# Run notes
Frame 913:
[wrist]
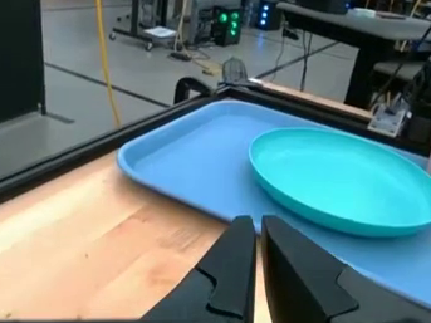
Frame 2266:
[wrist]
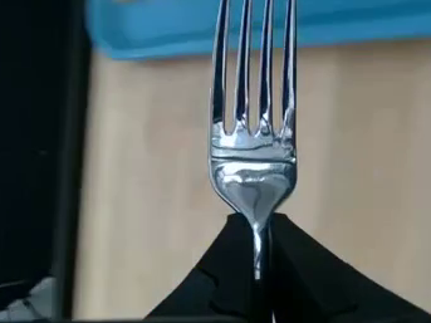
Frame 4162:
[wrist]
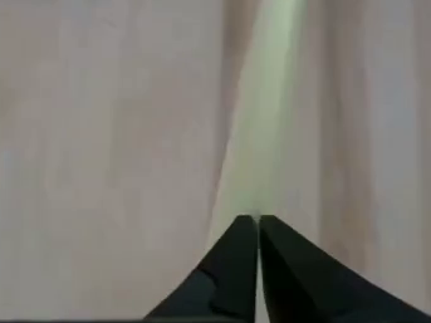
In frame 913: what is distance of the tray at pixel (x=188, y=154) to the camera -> Roughly 56.9 centimetres.
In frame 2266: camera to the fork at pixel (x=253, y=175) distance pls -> Roughly 10.5 centimetres.
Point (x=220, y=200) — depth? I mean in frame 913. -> Roughly 47.7 centimetres.
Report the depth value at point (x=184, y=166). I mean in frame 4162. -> Roughly 18.0 centimetres.
